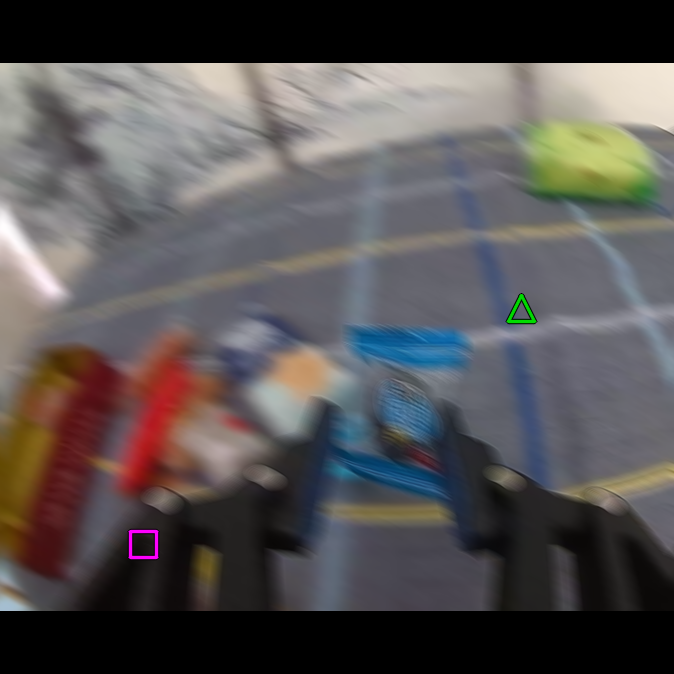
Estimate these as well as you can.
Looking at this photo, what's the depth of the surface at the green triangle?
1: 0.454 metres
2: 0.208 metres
2
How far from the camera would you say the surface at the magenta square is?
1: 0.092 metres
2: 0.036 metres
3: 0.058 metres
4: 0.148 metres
3
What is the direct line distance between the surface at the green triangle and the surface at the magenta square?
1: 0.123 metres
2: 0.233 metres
2
